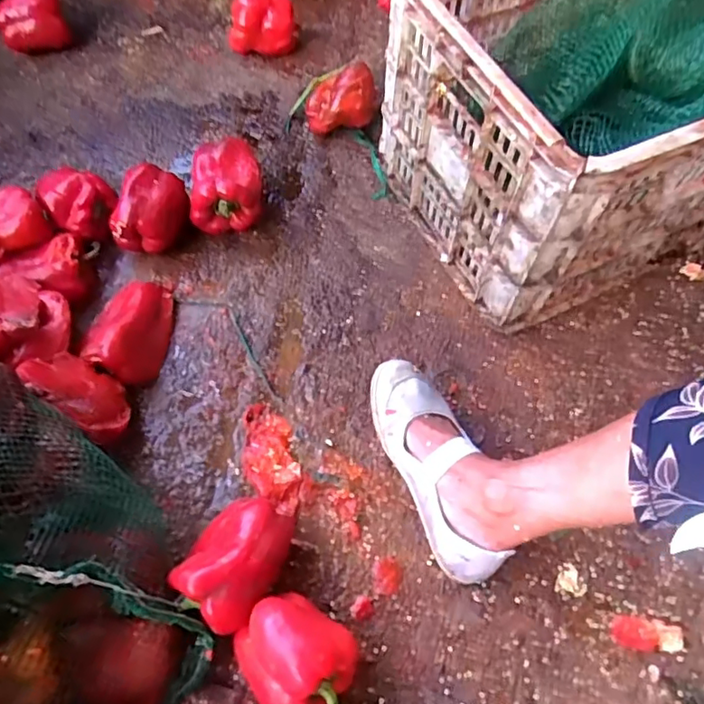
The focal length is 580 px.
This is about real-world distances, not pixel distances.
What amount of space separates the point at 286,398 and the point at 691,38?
623mm

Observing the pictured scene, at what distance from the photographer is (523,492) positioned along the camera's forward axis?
51.1 centimetres

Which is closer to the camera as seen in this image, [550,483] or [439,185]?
[550,483]

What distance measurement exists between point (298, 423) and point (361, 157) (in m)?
0.410

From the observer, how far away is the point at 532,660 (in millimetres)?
556

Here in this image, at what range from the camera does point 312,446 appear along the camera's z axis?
2.138ft

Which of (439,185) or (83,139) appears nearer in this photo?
(439,185)

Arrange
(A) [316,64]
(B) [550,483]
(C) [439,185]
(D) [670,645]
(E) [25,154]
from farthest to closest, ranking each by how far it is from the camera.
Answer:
(A) [316,64], (E) [25,154], (C) [439,185], (D) [670,645], (B) [550,483]

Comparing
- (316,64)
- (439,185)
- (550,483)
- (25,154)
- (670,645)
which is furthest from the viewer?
(316,64)

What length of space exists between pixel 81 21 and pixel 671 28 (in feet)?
2.846

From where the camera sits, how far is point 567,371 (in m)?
0.701

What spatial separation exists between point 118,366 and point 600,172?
512 millimetres

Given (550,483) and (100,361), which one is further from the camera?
(100,361)

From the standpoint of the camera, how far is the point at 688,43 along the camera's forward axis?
2.216ft

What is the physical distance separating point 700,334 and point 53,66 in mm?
1012

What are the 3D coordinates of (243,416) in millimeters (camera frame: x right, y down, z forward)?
(-124, 74, 666)

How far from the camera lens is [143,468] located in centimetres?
63.1

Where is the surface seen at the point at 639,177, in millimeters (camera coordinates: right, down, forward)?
(251, -152, 510)

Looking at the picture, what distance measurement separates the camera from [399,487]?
630 millimetres

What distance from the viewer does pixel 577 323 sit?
0.736 m

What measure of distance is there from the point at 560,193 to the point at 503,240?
109mm

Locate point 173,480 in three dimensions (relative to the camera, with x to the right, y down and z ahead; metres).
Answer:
(-0.193, 0.139, 0.628)

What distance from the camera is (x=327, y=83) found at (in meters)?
0.817
